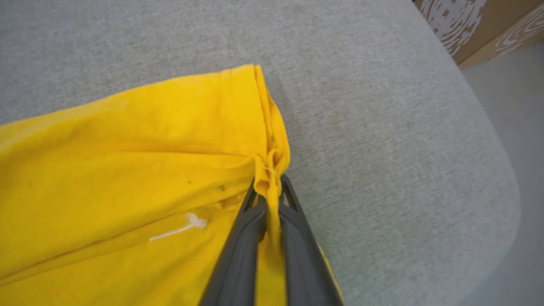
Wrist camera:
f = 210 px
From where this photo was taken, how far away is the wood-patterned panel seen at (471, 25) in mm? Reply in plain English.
The distance from the camera to the wood-patterned panel seen at (471, 25) comes out to 482 mm.

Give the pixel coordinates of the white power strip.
I can't tell, because I don't see any white power strip.

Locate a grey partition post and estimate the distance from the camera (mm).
No grey partition post in view, so I can't say.

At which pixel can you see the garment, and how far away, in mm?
(128, 170), 118 mm

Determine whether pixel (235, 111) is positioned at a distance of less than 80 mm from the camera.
No.

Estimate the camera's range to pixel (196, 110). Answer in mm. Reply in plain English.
The camera depth at pixel (196, 110) is 119 mm.

